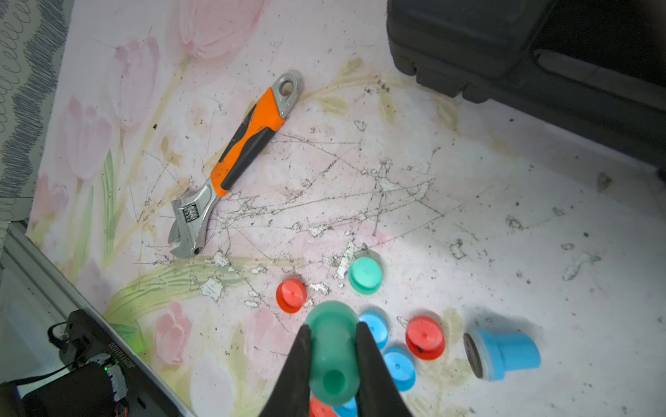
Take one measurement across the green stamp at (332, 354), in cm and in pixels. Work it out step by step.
Real span ~ 1.5 cm
Edge pixels: (311, 354), (355, 354)
Span in pixels = 355 - 311 = 44 px
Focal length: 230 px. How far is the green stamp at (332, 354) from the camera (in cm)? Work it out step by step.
Distance from the camera = focal length * real span / span in pixels = 230 * 1.5 / 44 = 7.8 cm
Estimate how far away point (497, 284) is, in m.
0.156
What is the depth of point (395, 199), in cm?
17.7
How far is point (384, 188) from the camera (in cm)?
18.0
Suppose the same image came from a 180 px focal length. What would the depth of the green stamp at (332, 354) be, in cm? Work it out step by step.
Distance from the camera = focal length * real span / span in pixels = 180 * 1.5 / 44 = 6.1 cm
